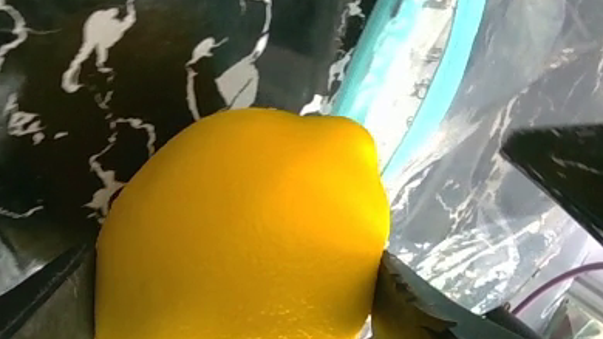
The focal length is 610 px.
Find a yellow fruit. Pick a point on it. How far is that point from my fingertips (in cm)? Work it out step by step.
Where the fingertips would meet: pixel (235, 262), depth ≈ 14.9 cm
Yellow fruit: pixel (241, 263), depth ≈ 12.1 cm
Ahead = object depth - fingertip depth = 12.1 - 14.9 = -2.8 cm
Right of the fingertips ≈ 0.2 cm
Down from the fingertips ≈ -0.3 cm
Straight-line distance = √(ahead² + right² + down²) = √((-2.8)² + 0.2² + (-0.3)²) = 2.8 cm
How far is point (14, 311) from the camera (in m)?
0.097
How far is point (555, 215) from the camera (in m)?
0.500
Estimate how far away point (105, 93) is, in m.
0.141
